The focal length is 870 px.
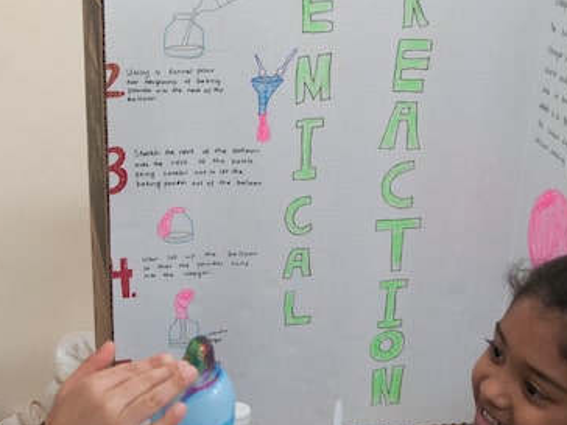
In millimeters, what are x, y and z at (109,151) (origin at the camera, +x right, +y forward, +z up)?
(-257, 1274, 89)

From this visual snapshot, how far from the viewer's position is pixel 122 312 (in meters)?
1.35

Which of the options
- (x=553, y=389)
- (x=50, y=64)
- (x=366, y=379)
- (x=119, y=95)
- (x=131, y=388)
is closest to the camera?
(x=131, y=388)

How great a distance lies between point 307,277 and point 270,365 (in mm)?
164

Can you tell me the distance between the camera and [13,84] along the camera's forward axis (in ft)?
7.28

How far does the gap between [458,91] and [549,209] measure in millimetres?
226

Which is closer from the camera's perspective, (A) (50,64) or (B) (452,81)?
(B) (452,81)

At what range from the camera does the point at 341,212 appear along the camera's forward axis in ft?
4.55

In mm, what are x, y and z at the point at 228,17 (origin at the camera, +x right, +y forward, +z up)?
(-81, 1259, 279)

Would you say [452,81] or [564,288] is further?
[452,81]

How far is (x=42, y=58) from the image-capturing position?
221 centimetres

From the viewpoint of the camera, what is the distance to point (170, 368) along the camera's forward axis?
0.76 meters

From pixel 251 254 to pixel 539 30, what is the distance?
1.83 ft

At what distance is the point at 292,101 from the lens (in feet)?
4.32

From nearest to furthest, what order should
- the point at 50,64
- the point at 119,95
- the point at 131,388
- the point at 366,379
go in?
the point at 131,388 < the point at 119,95 < the point at 366,379 < the point at 50,64

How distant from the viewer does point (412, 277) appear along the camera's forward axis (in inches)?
56.7

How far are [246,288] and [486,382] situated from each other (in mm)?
443

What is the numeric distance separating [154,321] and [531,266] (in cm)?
61

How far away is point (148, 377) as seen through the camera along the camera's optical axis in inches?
29.1

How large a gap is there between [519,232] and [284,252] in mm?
387

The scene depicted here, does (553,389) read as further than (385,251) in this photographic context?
No

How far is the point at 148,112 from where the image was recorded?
4.17ft

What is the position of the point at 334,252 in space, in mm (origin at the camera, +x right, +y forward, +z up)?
(80, 1402, -66)
